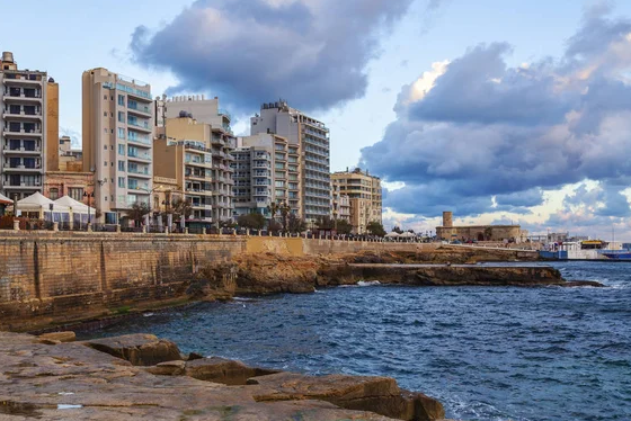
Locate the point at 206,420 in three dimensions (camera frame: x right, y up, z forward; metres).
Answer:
(-1.80, -3.48, 10.69)

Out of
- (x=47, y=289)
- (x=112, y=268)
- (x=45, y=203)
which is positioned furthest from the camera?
(x=45, y=203)

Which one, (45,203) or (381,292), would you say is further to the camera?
(381,292)

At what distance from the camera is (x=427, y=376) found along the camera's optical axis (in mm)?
23789

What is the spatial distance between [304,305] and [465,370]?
87.3 feet

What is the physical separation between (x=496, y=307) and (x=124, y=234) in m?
28.2

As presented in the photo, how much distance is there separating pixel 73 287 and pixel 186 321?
22.6ft

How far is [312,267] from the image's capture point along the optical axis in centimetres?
7178

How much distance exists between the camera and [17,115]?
76.5 metres

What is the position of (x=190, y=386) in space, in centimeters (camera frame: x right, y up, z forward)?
(-269, -381, 1395)

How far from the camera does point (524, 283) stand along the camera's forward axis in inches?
2932

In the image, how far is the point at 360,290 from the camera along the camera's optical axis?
67240 millimetres

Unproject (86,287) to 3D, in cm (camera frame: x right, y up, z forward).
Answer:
(-1398, -471, 3931)

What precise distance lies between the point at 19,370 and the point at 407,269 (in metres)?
67.2

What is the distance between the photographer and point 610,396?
20876 millimetres

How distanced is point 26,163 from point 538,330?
6396 cm

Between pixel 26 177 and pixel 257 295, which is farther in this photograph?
pixel 26 177

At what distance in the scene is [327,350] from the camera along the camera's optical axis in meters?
29.1

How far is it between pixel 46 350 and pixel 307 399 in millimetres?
9136

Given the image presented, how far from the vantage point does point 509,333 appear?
35116 mm

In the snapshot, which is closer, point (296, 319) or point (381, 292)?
point (296, 319)

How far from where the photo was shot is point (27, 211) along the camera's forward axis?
52866mm

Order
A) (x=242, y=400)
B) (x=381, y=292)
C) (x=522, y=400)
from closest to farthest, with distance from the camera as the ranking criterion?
1. (x=242, y=400)
2. (x=522, y=400)
3. (x=381, y=292)
